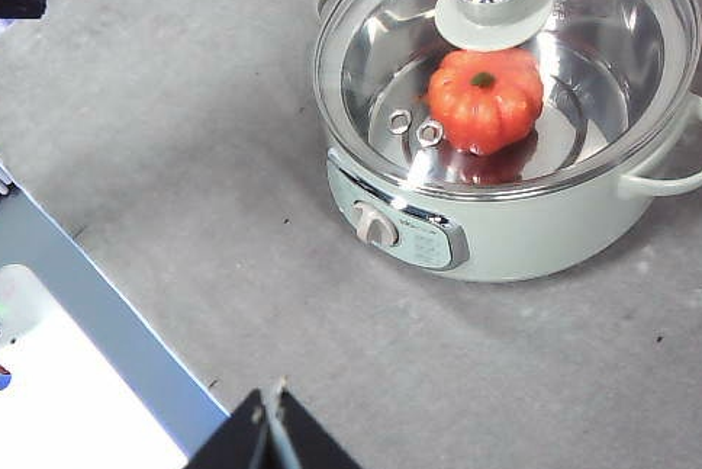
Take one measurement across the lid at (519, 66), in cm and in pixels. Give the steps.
Physical size ≈ 23.6 cm
Edge pixels: (315, 66), (694, 66)
Size in the image = 694 - 315 = 379 px
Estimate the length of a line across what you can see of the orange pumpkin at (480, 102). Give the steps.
Physical size ≈ 7.4 cm
Edge pixels: (430, 105), (541, 99)
Size in the image = sqrt((541 - 430)^2 + (105 - 99)^2) = 111 px
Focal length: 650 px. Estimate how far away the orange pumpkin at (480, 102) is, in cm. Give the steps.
Distance from the camera = focal length * physical size / size in the image = 650 * 7.4 / 111 = 43.3 cm
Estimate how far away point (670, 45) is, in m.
0.401
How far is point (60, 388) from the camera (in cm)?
58.2
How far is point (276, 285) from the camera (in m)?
0.555
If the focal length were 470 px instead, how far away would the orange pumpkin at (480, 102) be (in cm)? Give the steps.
Distance from the camera = focal length * physical size / size in the image = 470 * 7.4 / 111 = 31.3 cm
